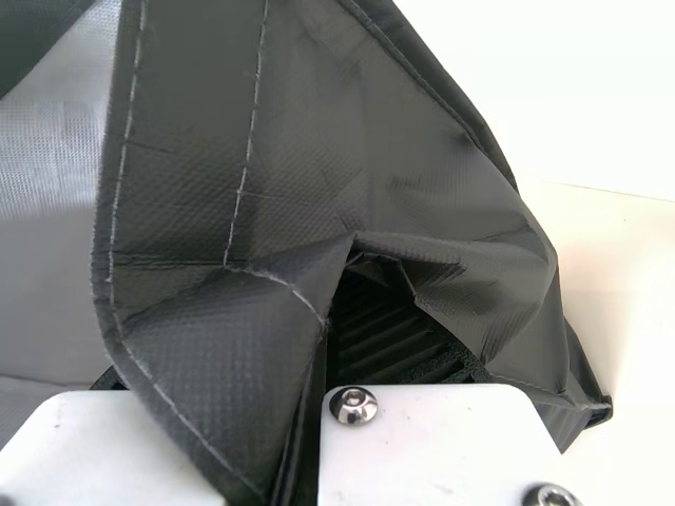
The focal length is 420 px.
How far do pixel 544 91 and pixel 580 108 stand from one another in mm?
29

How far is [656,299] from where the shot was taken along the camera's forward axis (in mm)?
325

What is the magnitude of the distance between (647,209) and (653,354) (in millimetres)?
127

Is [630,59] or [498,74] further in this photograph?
[498,74]

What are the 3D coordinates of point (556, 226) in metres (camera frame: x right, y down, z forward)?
(0.207, -0.025, 0.391)

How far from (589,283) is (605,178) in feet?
0.309

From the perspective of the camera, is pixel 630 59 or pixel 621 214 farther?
pixel 621 214

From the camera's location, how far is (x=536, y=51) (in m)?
0.276

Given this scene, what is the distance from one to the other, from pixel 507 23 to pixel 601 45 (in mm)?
58

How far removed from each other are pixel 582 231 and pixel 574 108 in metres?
0.123

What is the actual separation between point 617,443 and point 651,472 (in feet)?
0.078

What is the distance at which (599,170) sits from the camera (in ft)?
1.174

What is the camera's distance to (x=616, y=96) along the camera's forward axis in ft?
0.911

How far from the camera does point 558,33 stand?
255mm

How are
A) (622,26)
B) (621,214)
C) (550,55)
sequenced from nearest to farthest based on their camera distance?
(622,26) → (550,55) → (621,214)

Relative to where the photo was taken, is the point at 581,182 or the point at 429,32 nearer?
the point at 429,32

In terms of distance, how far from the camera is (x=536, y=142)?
36.5cm

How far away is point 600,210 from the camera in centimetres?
37.6

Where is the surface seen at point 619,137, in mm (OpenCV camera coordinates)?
(213, -87, 311)

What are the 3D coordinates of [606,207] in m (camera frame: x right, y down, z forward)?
(0.245, -0.041, 0.374)

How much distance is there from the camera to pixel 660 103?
26.7cm

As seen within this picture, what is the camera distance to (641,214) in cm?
35.6

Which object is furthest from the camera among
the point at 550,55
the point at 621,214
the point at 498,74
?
the point at 621,214
